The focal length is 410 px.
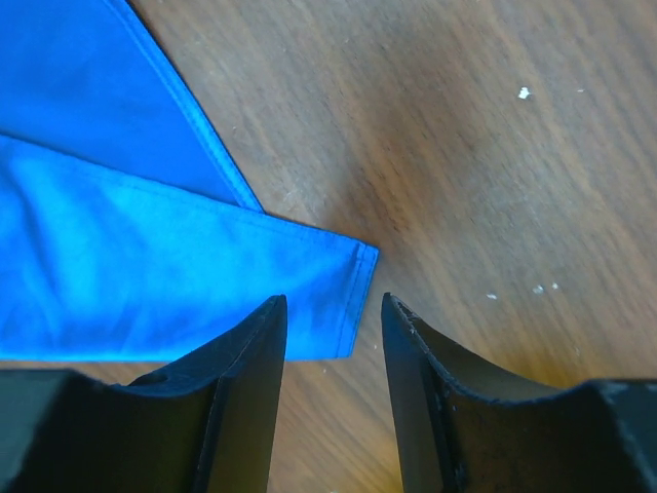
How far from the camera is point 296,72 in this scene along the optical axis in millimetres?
159

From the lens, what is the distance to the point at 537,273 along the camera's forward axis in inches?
6.89

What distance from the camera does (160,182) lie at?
185mm

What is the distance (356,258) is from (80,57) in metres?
0.15

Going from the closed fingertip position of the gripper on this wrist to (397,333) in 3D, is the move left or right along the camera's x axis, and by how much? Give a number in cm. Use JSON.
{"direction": "right", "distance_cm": 1.7}

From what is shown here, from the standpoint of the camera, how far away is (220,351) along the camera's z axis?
90 millimetres

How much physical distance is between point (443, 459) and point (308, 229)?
0.428 ft

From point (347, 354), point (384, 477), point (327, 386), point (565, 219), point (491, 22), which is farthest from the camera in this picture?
point (384, 477)

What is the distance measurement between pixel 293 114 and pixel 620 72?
4.77 inches

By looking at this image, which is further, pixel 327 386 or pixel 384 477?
pixel 384 477

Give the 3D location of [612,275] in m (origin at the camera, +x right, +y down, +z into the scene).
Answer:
(0.117, 0.010, 0.170)

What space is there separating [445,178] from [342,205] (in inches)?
1.76

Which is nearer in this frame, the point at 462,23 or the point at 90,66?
the point at 462,23

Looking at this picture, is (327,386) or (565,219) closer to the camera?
(565,219)

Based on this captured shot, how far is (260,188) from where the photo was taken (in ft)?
0.59

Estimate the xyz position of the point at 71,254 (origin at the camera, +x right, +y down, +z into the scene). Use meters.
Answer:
(-0.139, 0.001, 0.209)

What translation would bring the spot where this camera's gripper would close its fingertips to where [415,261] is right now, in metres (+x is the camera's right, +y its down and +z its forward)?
(0.037, -0.014, 0.033)

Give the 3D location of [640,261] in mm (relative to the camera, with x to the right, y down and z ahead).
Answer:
(126, 3, 166)

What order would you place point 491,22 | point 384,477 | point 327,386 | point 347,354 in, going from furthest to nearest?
point 384,477
point 327,386
point 347,354
point 491,22

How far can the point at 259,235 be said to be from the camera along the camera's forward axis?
18.8 centimetres

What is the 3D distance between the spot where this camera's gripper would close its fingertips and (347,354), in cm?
5.4

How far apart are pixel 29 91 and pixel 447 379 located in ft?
0.70

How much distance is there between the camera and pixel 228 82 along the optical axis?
0.17m

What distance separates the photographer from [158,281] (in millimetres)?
207

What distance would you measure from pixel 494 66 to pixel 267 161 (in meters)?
0.10

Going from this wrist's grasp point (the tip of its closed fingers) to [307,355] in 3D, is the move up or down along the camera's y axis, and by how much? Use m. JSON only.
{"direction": "down", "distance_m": 0.033}

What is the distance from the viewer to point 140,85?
16.9cm
